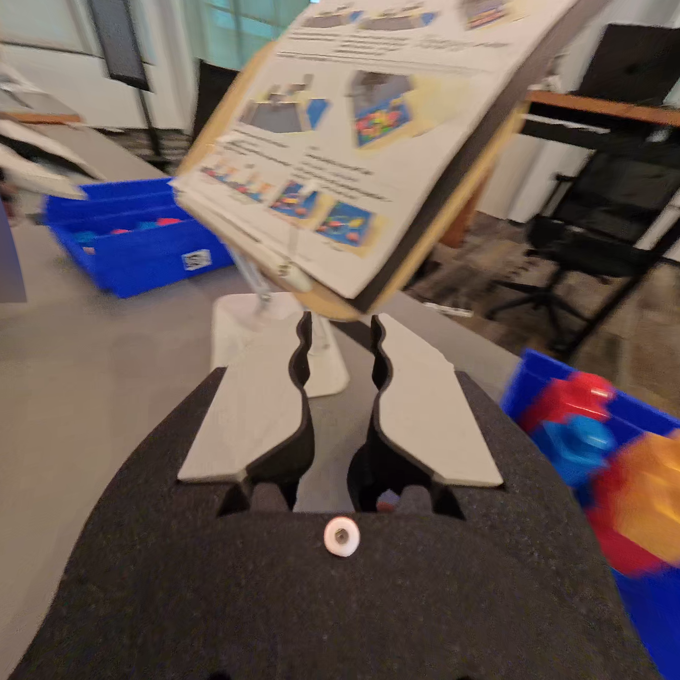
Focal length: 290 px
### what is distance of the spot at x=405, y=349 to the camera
About 10.2 centimetres

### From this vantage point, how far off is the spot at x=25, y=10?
About 297.1 centimetres

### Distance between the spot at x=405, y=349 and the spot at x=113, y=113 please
About 555.3 centimetres

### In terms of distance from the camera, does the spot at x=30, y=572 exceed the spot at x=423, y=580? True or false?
True

